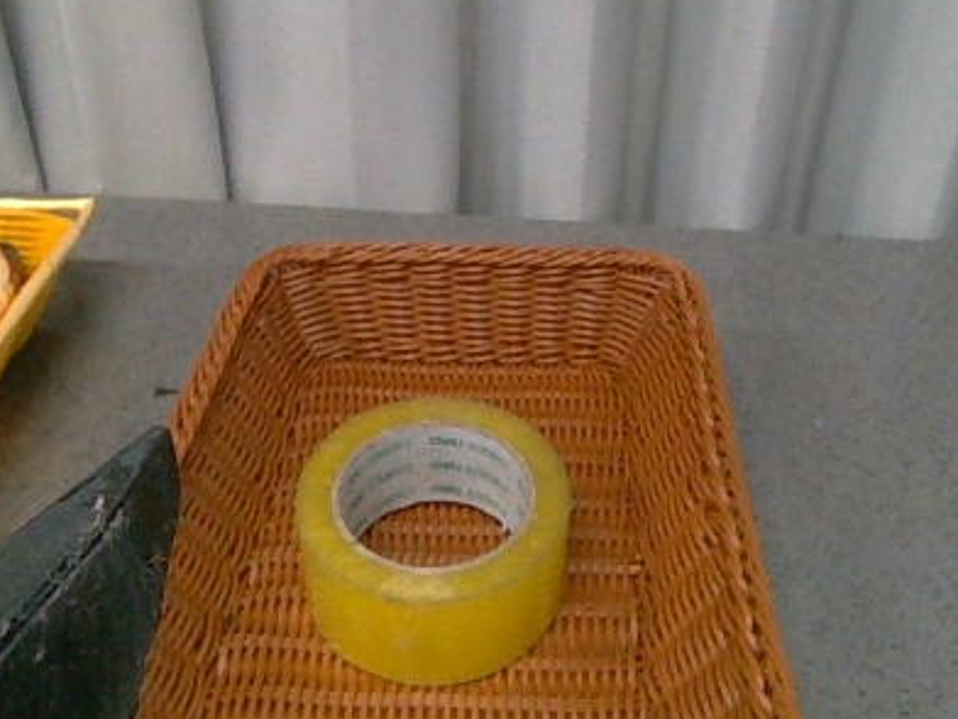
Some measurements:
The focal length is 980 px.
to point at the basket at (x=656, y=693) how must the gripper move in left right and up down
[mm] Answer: right: 58 mm, down: 266 mm
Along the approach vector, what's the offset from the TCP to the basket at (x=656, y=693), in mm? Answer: 156 mm
